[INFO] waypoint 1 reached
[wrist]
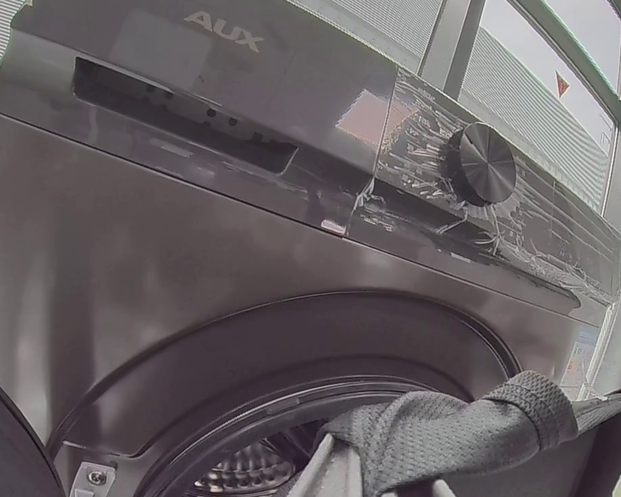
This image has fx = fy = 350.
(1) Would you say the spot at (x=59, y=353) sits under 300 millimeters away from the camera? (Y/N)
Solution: Y
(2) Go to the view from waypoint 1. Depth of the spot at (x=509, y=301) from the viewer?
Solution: 264 millimeters
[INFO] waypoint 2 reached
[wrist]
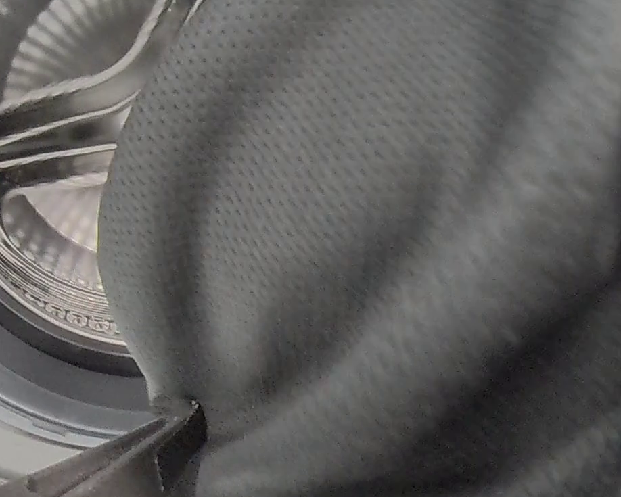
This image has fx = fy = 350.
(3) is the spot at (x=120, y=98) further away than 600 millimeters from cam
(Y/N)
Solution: N
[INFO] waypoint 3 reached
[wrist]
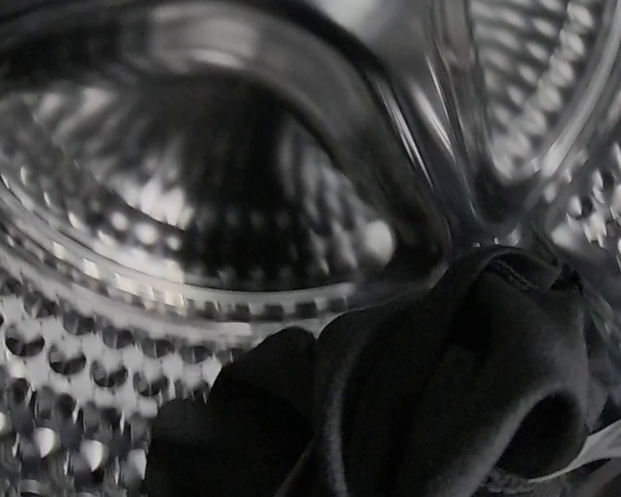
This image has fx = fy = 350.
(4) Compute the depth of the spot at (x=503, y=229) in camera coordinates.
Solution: 268 millimeters
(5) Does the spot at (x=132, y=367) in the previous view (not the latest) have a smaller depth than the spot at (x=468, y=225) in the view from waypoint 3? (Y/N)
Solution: Y
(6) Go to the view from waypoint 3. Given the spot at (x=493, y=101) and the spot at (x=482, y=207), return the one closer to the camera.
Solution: the spot at (x=493, y=101)
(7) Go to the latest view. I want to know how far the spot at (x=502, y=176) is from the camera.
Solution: 244 millimeters
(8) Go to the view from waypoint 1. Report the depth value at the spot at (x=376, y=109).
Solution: 201 millimeters
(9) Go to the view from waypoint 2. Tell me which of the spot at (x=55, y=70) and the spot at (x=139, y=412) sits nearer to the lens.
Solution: the spot at (x=139, y=412)
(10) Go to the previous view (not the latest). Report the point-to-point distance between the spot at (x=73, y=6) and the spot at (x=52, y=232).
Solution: 253 millimeters
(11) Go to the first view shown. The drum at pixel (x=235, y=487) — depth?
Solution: 514 millimeters
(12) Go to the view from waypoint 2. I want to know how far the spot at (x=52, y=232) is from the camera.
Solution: 366 millimeters
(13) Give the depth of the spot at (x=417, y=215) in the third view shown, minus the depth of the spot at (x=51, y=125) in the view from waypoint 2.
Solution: -85 millimeters
